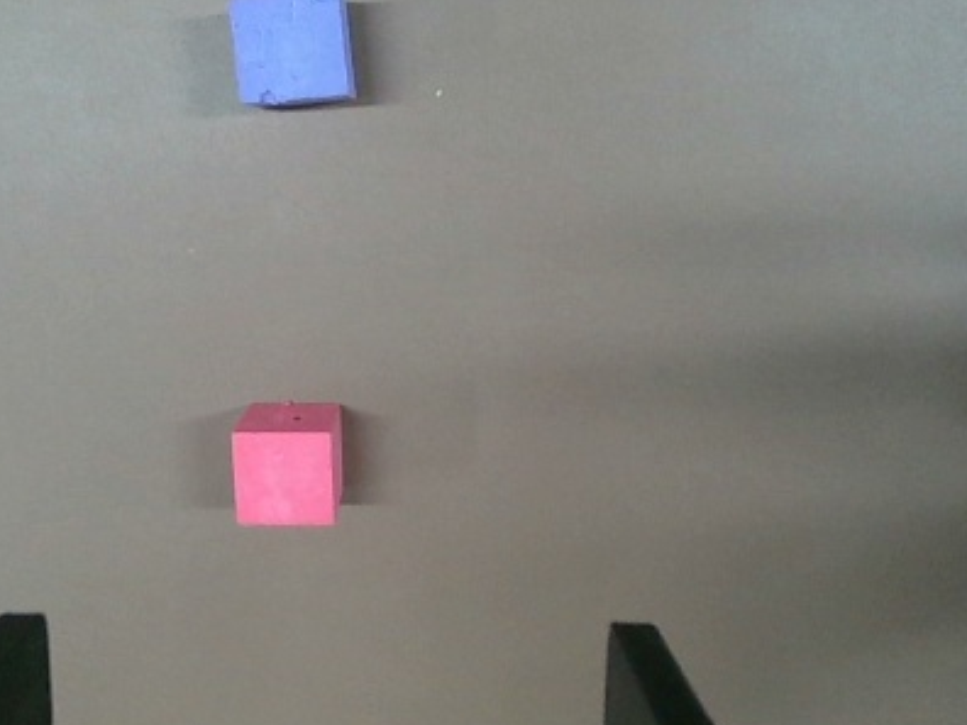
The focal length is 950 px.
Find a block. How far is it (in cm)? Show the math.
Position in the image: (286, 440)
Edge pixels: (286, 403), (286, 523)
Size in pixels = 523 - 403 = 120 px
True size: about 7.5 cm
Depth = focal length * true size / size in pixels = 950 * 7.5 / 120 = 59.4 cm
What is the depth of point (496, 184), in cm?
58.5
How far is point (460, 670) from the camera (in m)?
0.65
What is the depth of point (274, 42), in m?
0.52
